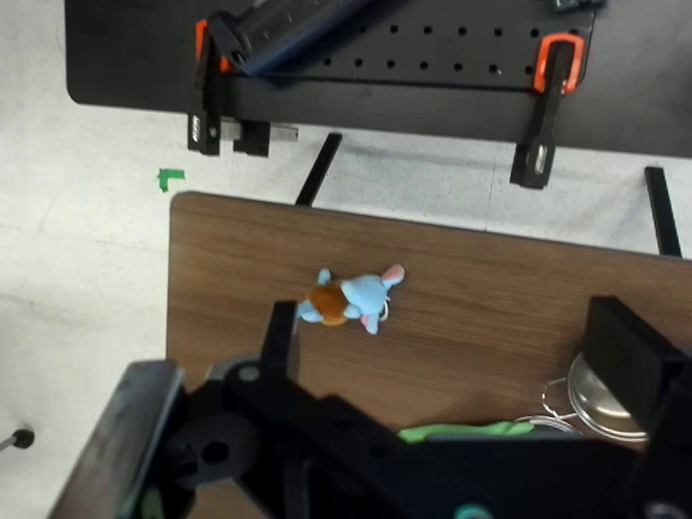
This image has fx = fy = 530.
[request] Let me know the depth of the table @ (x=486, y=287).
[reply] It's 50 centimetres away.
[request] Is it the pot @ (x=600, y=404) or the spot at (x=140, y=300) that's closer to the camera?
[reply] The pot @ (x=600, y=404) is nearer the lens.
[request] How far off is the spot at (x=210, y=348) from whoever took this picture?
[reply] Roughly 60 centimetres.
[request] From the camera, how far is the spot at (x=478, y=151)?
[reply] 119 centimetres or so.
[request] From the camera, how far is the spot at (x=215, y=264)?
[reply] Close to 57 centimetres.
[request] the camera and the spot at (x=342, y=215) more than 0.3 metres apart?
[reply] yes
